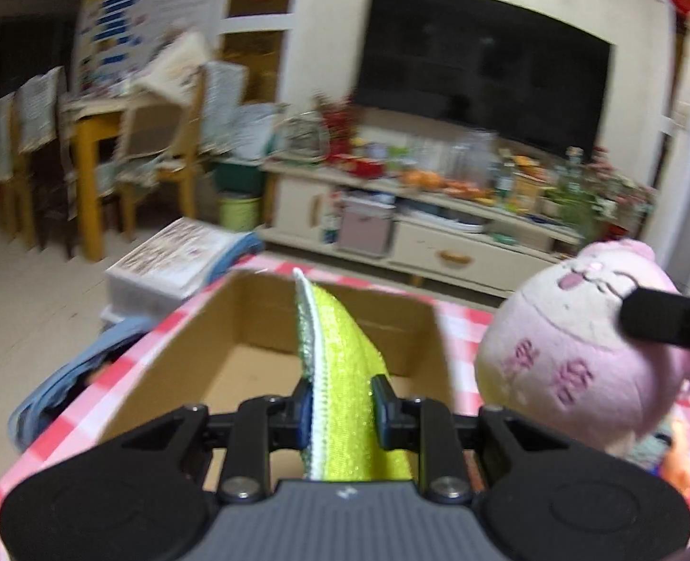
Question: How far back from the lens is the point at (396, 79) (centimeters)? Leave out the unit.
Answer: 133.6

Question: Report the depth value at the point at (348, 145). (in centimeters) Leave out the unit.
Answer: 145.8

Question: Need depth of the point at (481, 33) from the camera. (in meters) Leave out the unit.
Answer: 1.157

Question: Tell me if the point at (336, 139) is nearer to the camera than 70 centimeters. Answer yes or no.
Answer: no

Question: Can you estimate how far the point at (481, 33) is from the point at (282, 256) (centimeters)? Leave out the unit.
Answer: 133.2

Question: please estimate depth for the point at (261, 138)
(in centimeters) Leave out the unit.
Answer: 152.2

